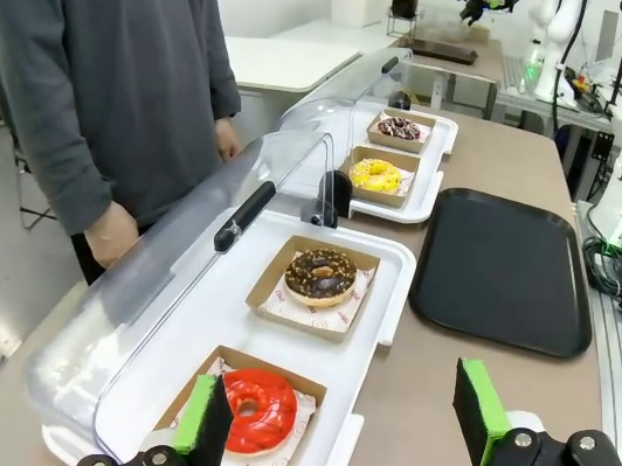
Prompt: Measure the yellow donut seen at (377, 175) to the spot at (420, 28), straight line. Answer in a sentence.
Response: The yellow donut seen at (377, 175) and the spot at (420, 28) sit about 1.740 m from each other.

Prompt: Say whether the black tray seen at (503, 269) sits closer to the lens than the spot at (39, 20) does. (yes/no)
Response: no

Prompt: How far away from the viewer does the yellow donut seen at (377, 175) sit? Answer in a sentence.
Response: The camera is separated from the yellow donut seen at (377, 175) by 0.749 m.

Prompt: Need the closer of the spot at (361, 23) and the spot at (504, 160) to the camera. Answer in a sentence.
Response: For the spot at (361, 23) versus the spot at (504, 160), closer to the camera is the spot at (504, 160).

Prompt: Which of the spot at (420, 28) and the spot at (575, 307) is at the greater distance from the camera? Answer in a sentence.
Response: Ranking the spot at (420, 28) and the spot at (575, 307) by depth, the farther comes out as the spot at (420, 28).

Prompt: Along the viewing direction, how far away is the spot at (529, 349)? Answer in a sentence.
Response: By my estimate, the spot at (529, 349) is 0.477 m from the camera.

